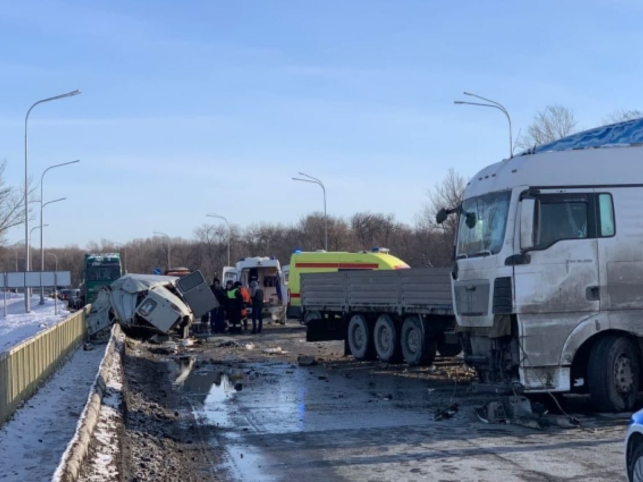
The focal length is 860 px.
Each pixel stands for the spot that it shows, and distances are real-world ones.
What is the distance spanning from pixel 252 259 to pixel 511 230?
27.3 metres

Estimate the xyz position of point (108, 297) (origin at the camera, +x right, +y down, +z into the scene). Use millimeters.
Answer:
(-6422, 1715, 25969)

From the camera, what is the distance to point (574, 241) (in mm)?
10930

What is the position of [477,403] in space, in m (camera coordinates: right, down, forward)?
(2.25, 2.34, 12.38)

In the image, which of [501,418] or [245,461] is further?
[501,418]

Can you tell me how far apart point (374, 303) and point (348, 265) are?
11.0 m

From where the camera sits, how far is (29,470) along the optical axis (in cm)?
799

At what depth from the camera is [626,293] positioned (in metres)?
11.0

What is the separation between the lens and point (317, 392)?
14344 millimetres

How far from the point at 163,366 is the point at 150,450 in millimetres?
10411

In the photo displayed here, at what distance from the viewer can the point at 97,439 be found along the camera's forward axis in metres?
9.04

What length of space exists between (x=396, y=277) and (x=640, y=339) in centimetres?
671

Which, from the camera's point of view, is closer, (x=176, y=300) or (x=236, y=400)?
(x=236, y=400)

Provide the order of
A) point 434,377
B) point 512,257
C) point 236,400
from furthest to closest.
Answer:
point 434,377 > point 236,400 > point 512,257

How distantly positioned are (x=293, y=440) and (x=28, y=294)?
3377cm

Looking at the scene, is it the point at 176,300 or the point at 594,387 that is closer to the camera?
the point at 594,387

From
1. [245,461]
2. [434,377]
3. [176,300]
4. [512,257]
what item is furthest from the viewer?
[176,300]

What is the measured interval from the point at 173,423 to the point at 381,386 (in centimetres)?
474

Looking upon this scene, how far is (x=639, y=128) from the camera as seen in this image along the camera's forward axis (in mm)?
11739

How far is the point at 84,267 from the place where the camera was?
4522 cm

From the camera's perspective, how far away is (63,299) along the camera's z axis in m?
76.2

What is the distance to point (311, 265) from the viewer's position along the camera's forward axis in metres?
30.1

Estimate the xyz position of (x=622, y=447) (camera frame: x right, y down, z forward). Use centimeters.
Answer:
(317, 218, 906)
